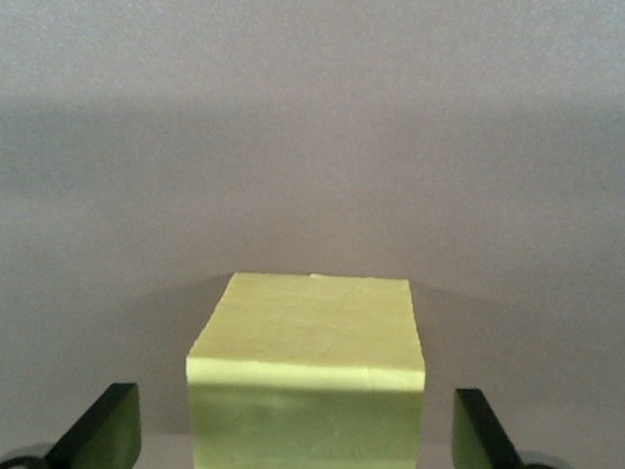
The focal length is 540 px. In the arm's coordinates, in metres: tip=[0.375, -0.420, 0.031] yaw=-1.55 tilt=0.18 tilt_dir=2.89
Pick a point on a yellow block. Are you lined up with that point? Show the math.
Yellow block: at (306, 400)
Spot straight below the gripper: (297, 414)
Gap right in the image: about 0.005 m
Gap up in the image: about 0.020 m
Image right, in the arm's axes = (cos(yaw), sin(yaw)) = (cos(-1.55), sin(-1.55)) = (0.021, -1.000)
Image up, in the arm's axes = (-sin(yaw), cos(yaw)) = (1.000, 0.021)
Move = gap right * image right + gap up * image up = 0.005 * (0.021, -1.000) + 0.020 * (1.000, 0.021) = (0.020, -0.005) m
Target = tip + move = (0.375, -0.420) + (0.020, -0.005) = (0.395, -0.425) m
Length of the move = sqrt(0.020^2 + (-0.005)^2) = 0.021 m
Lined up (within 0.02 m)? 0.021 >= 0.02, so no
